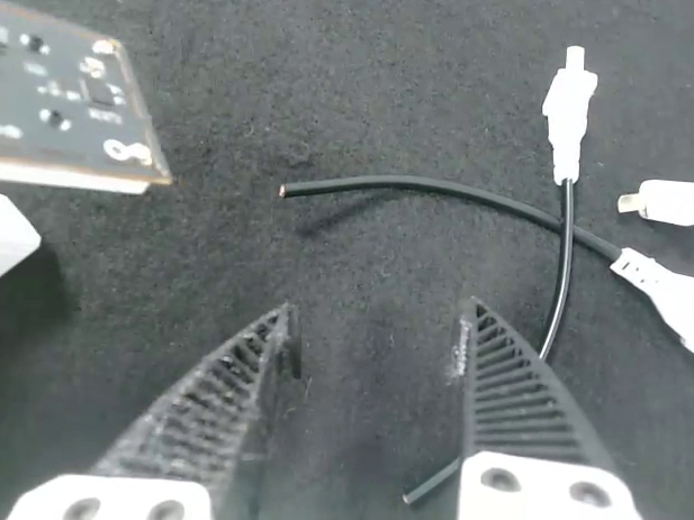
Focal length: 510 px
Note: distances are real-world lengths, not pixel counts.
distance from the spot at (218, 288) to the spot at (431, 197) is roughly 3.3 inches
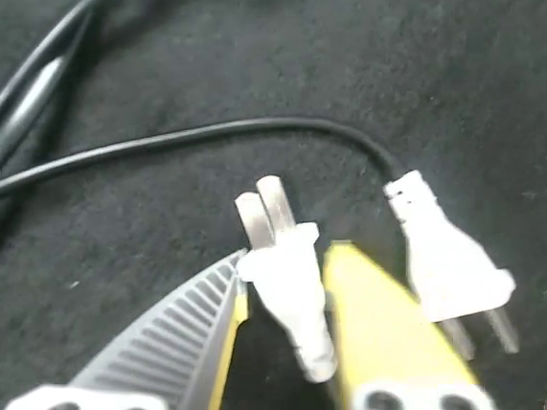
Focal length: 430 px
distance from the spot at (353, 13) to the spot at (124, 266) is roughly 3.3 inches
